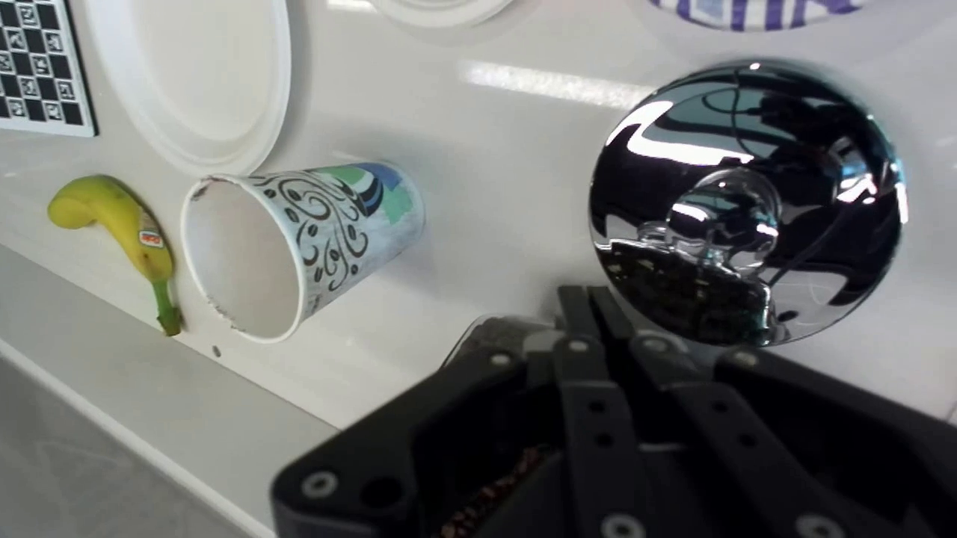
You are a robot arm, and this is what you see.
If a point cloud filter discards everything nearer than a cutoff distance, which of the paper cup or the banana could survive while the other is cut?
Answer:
the banana
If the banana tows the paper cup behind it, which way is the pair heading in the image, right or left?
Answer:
left
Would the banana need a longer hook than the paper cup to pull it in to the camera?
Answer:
yes
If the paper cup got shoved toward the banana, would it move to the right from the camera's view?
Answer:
no
